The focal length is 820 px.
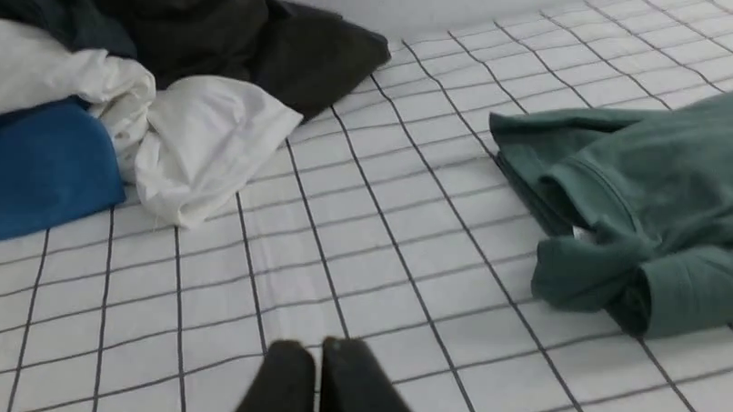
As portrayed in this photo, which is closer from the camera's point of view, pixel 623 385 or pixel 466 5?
pixel 623 385

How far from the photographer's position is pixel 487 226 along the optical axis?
0.529 meters

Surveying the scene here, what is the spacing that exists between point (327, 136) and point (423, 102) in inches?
3.52

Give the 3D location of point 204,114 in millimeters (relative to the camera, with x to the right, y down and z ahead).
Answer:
(-125, -71, 626)

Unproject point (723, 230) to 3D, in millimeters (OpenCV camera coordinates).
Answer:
(180, 12, 435)

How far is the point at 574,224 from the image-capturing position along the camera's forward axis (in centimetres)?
49.5

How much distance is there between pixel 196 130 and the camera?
0.618 meters

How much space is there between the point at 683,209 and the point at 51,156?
16.98 inches

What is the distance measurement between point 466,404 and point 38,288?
0.955ft

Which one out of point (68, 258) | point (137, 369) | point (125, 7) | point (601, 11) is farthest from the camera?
point (601, 11)

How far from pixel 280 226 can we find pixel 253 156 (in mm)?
83

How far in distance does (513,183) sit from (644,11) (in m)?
0.326

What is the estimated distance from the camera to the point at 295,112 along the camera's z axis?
652 millimetres

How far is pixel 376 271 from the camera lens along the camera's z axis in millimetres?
502

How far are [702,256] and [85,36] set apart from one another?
18.08 inches

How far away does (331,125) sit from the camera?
67.1cm

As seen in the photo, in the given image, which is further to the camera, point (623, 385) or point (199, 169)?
point (199, 169)

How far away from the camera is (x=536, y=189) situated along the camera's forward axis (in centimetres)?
53.8

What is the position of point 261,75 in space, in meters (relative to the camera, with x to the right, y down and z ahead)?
(-0.085, -0.106, 0.661)

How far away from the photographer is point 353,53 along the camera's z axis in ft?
2.298

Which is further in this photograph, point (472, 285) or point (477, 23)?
point (477, 23)

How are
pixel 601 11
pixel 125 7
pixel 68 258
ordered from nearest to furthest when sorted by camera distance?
pixel 68 258, pixel 125 7, pixel 601 11

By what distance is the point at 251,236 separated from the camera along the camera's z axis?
552 mm
